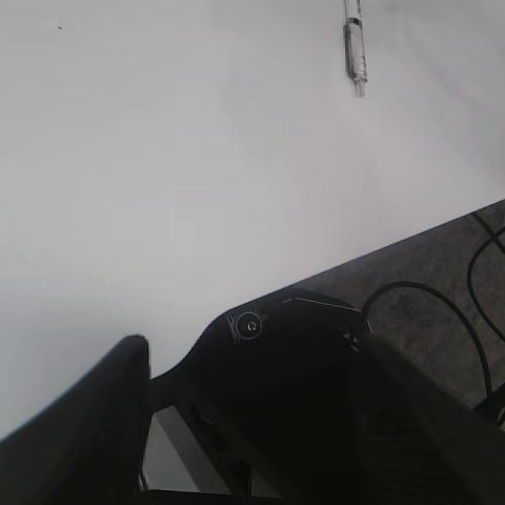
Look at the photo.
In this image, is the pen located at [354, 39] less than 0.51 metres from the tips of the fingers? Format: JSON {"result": true}
